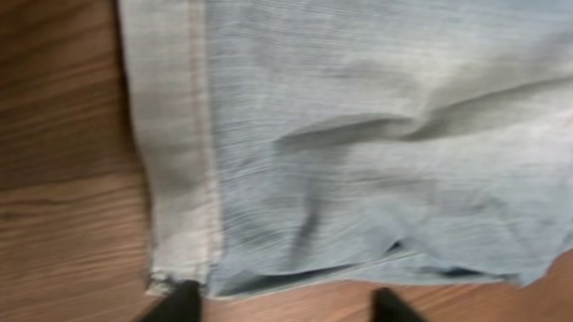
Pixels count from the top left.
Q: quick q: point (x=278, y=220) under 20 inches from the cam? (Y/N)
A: Y
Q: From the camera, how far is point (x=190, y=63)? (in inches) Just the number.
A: 7.7
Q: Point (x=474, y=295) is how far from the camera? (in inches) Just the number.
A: 14.7
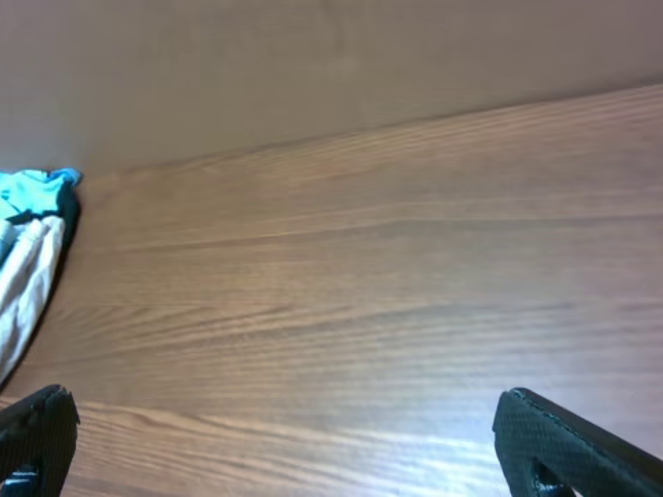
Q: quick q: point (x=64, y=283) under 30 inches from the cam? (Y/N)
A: Y
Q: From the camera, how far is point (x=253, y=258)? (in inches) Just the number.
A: 20.9
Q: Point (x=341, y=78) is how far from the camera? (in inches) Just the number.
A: 20.8
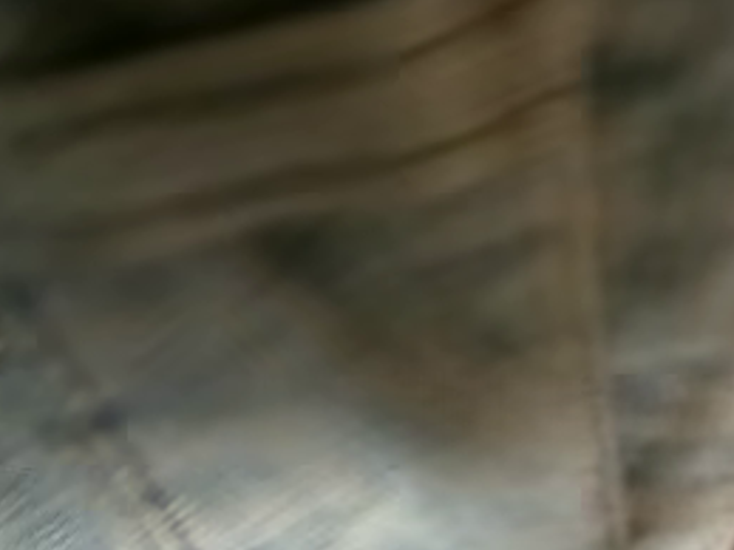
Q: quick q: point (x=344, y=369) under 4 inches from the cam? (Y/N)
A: Y
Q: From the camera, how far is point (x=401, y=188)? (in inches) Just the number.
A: 2.8
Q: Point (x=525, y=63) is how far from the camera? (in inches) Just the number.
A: 2.6
